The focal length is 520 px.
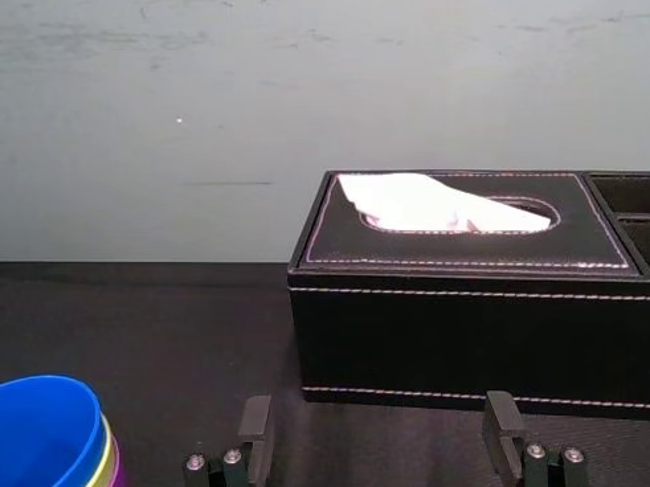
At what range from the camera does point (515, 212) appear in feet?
0.934

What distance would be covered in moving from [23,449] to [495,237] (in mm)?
238

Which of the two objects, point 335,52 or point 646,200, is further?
point 335,52

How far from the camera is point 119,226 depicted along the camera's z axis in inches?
30.37

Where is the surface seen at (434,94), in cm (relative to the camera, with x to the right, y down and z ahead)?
(12.7, -17.3, 60.1)

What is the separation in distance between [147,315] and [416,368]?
21.7 cm

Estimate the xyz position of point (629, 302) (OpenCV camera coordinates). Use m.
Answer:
(0.145, 0.028, 0.241)

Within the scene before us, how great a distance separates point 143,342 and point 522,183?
28.0cm

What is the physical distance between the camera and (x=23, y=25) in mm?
639

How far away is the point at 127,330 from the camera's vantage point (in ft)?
1.268

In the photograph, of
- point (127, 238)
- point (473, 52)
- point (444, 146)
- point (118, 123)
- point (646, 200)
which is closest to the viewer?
point (646, 200)

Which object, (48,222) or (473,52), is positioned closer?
(473,52)

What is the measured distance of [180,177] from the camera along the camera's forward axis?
71.2 centimetres

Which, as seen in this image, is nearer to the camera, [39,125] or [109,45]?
[109,45]

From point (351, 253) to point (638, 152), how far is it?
0.497 meters

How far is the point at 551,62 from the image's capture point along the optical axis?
56.3 cm

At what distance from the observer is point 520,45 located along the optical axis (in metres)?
0.559

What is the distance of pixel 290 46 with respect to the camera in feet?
1.971

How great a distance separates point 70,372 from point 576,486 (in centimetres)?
32.2

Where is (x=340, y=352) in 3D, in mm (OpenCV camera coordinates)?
(9, 61, 288)

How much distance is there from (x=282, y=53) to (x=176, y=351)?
0.385 m

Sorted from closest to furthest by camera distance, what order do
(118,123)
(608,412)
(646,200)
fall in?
(608,412) < (646,200) < (118,123)

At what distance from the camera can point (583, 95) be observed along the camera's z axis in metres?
0.575
